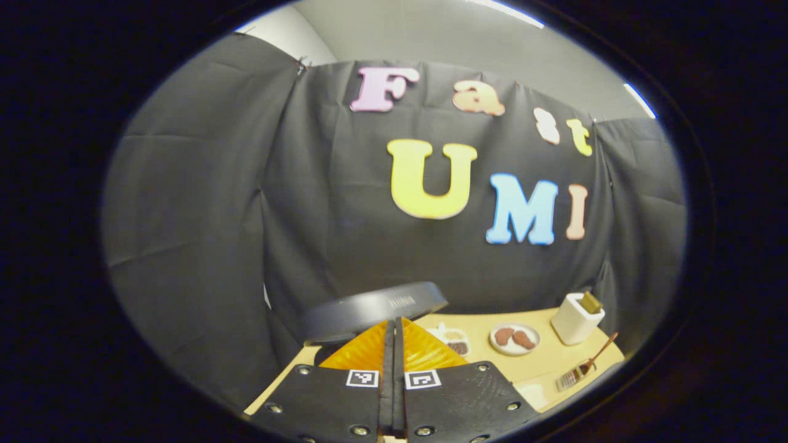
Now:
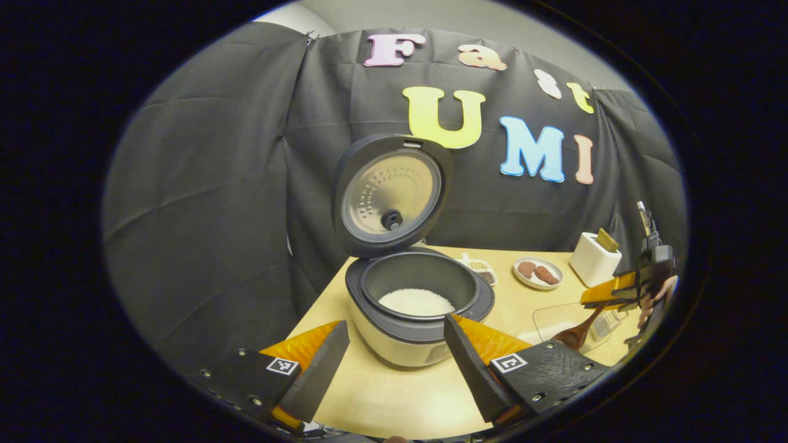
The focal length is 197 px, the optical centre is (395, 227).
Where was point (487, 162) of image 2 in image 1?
[472, 228]
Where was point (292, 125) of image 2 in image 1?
[270, 177]
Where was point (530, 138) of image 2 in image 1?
[522, 198]
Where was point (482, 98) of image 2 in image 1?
[474, 154]
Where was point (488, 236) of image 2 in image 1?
[468, 303]
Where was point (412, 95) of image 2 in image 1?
[397, 152]
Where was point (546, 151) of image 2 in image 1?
[537, 211]
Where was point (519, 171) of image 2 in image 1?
[506, 237]
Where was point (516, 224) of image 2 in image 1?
[499, 289]
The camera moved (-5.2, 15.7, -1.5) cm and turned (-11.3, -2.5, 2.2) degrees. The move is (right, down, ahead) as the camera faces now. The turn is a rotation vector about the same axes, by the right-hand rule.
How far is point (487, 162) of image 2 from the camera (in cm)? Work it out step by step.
Same point in image 1: (472, 228)
Lens distortion: too large to triangulate
Depth by eye ≈ 69.6 cm
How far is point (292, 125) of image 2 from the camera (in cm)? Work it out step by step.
Same point in image 1: (270, 177)
Lens distortion: too large to triangulate
Depth by eye ≈ 67.1 cm
